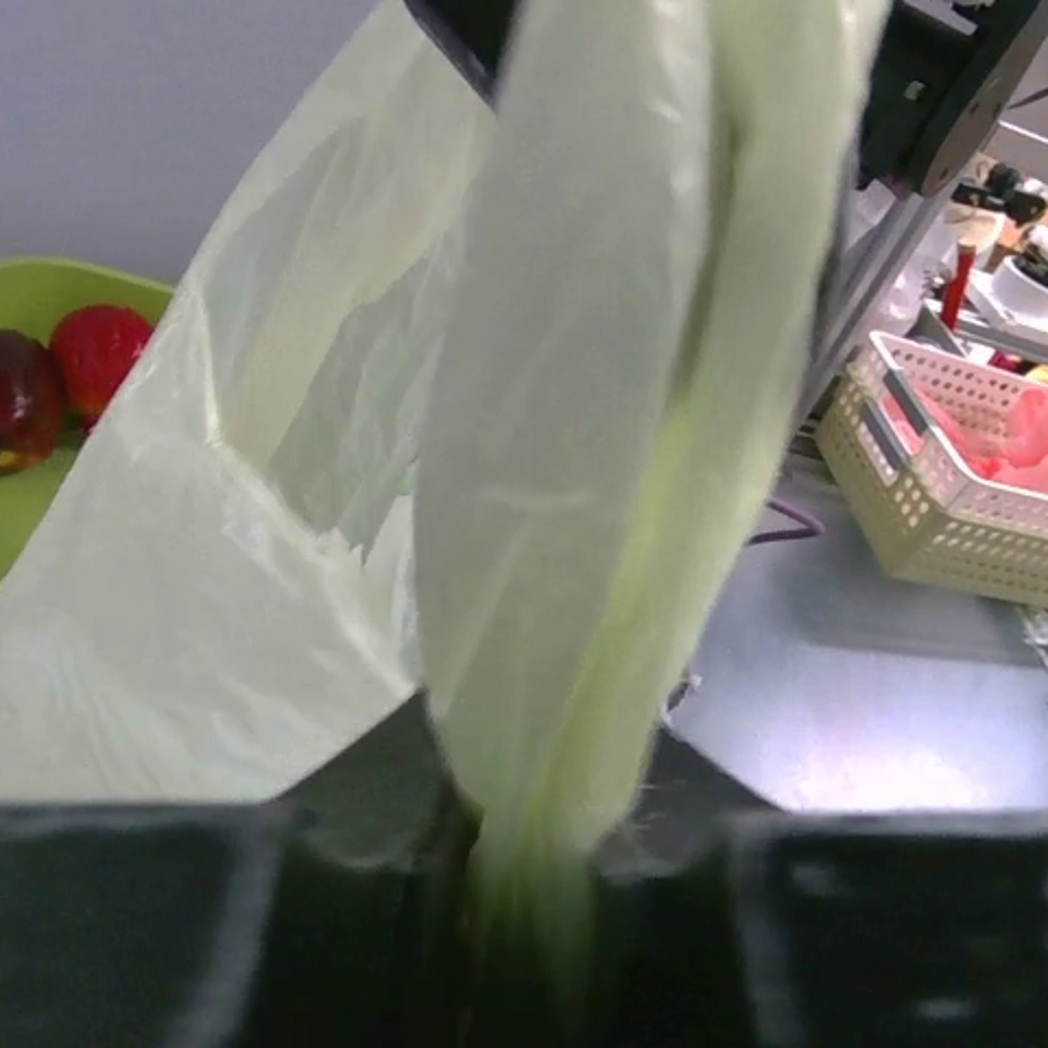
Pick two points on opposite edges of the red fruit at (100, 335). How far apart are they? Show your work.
Actual span ≈ 6.4 cm
Opposite edges: (66, 389), (121, 305)
Span in pixels = √((121 - 66)² + (389 - 305)²) = 100 px
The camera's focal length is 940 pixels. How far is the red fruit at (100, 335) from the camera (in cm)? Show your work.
Distance = focal length · actual span / span in pixels = 940 · 6.4 / 100 = 60.2 cm
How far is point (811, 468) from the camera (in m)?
0.89
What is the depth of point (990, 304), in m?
1.28
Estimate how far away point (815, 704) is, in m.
0.66
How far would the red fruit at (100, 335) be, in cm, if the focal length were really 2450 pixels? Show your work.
Distance = focal length · actual span / span in pixels = 2450 · 6.4 / 100 = 156.8 cm
